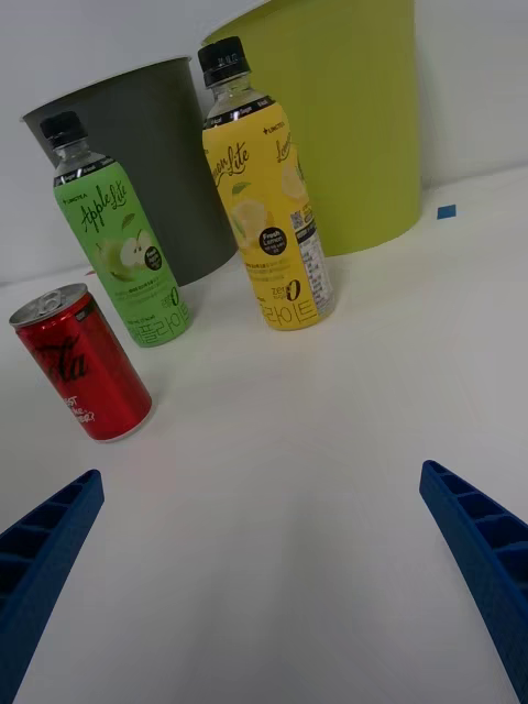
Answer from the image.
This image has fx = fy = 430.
Input: Say the depth of the red Coca-Cola can located at (83, 363).
(1) 28 centimeters
(2) 17 centimeters
Output: 1
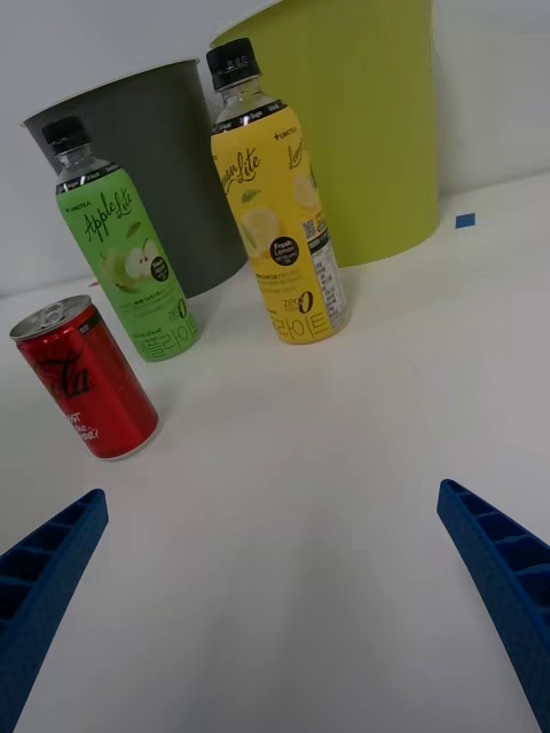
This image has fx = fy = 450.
Input: Say the depth of the green bottle located at (125, 260).
(1) 37 centimeters
(2) 16 centimeters
(3) 10 centimeters
(4) 24 centimeters
Output: 1
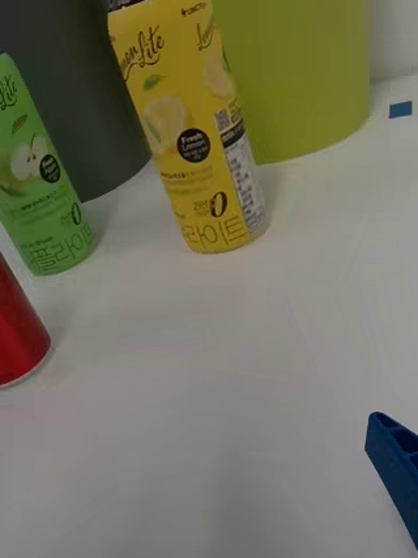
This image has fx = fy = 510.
Input: Say the depth of the spot at pixel (54, 30).
(1) 67 centimeters
(2) 45 centimeters
Output: 2
